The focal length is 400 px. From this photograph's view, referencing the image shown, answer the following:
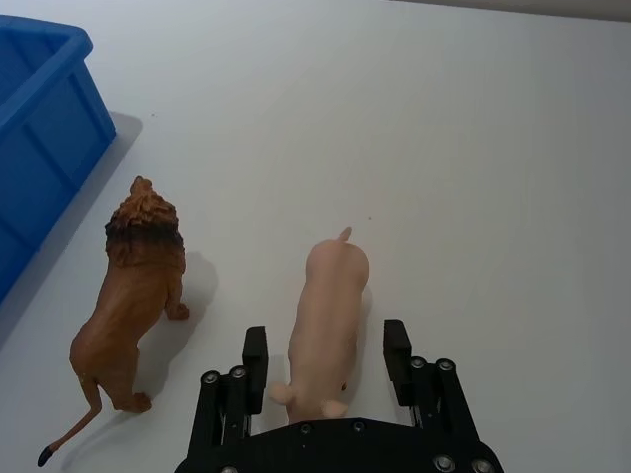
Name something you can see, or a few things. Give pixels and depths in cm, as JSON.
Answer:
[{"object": "pink pig doll", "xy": [328, 308], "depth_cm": 17.0}, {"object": "blue bin", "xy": [36, 128], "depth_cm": 21.0}, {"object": "desk", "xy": [496, 147], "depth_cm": 29.1}, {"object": "brown lion doll", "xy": [137, 287], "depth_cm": 16.2}]

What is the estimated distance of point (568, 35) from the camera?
0.38m

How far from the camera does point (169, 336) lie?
0.664ft

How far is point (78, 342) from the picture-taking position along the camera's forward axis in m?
0.15

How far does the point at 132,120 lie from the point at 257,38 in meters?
0.14

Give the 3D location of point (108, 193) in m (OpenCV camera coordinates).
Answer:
(-0.136, -0.028, 0.257)

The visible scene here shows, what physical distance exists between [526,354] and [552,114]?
21.1cm

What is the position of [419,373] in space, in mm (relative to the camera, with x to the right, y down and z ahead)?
(39, 51, 146)

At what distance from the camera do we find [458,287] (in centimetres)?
22.2

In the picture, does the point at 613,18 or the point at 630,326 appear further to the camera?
the point at 613,18

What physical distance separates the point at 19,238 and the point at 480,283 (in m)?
0.26

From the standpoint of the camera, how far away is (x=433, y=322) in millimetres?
210

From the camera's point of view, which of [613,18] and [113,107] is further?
[613,18]

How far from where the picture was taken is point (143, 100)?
0.31m

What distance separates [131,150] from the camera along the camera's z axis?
27.9 cm

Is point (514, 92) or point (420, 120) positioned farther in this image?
point (514, 92)

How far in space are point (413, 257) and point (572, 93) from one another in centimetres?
22.8

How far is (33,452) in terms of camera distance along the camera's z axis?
6.74 inches
